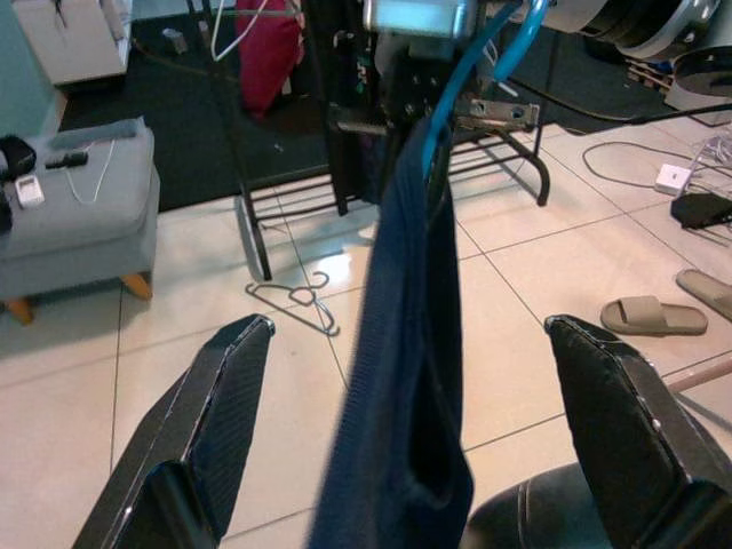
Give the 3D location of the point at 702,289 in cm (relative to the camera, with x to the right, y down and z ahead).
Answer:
(94.4, 5.5, 129.0)

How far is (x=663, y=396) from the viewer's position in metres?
0.076

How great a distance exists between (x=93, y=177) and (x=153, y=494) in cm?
127.3

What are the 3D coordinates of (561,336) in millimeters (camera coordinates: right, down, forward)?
(43, 15, 103)

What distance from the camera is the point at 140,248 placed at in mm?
1145

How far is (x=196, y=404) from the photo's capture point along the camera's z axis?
2.98 inches

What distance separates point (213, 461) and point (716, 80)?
36.8 cm

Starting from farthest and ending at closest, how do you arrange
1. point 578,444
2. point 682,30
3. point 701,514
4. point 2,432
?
point 2,432
point 682,30
point 578,444
point 701,514

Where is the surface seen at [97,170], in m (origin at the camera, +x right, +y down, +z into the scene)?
(-0.679, -0.250, 1.158)

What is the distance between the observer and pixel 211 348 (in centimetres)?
8.8

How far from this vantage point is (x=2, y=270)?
102.1cm

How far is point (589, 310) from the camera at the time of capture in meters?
1.249

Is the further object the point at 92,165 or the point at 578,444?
the point at 92,165

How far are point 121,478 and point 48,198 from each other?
1.232 metres

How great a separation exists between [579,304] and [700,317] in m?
0.307

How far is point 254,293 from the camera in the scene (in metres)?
1.345

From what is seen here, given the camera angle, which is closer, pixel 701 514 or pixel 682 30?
pixel 701 514

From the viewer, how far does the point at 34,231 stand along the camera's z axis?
39.75 inches

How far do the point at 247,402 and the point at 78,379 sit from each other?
1.239m

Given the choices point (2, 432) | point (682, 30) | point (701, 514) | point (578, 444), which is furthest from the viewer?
point (2, 432)

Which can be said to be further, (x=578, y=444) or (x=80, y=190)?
(x=80, y=190)

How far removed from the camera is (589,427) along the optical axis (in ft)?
0.285
